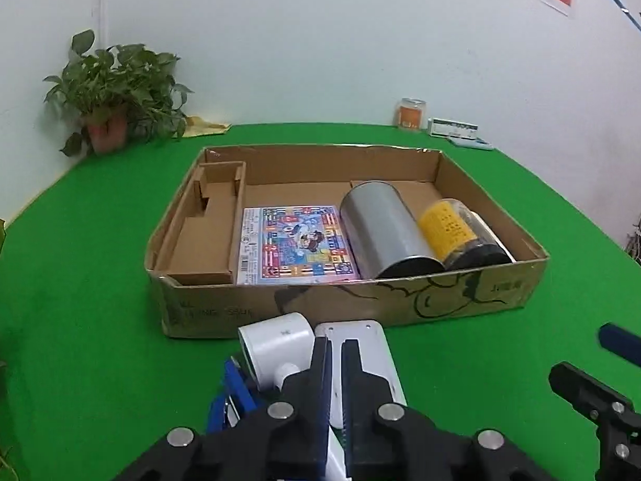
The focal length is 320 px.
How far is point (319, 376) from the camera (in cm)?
9.2
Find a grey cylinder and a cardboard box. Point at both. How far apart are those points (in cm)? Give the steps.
Grey cylinder: pixel (386, 241), depth ~ 32.3 cm
Cardboard box: pixel (192, 250), depth ~ 33.1 cm
Gap in the image plane ~ 21.0 cm
Depth gap = 33.1 - 32.3 = 0.8 cm
Straight-line distance = sqrt(gap in the image plane**2 + depth gap**2) = sqrt(21.0**2 + 0.8**2) = 21.0 cm
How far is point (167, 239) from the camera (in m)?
0.314
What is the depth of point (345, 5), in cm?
78.0
